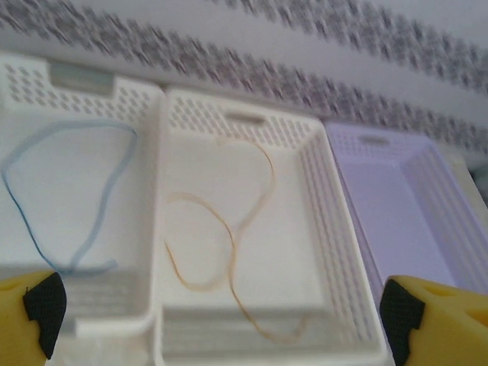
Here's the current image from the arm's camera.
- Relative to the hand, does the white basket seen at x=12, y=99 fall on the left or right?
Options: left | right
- left
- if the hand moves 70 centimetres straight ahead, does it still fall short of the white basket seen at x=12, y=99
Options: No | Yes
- No
